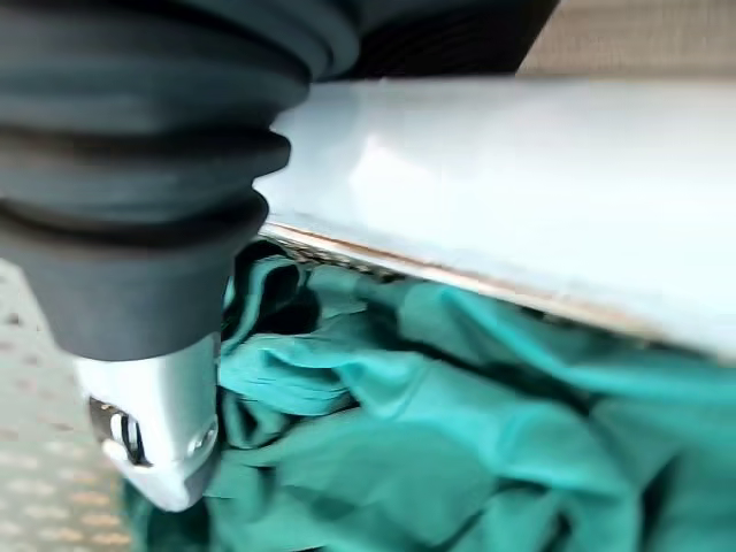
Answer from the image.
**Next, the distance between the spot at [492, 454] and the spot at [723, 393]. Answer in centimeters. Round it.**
Around 5 cm, point to point.

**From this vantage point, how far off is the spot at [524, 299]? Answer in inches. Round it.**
4 in, roughly.

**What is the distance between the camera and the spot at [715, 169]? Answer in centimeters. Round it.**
Estimated at 7 cm.

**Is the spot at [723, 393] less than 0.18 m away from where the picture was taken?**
yes

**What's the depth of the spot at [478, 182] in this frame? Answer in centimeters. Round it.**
I'd say 9 cm.

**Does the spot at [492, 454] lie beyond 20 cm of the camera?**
no

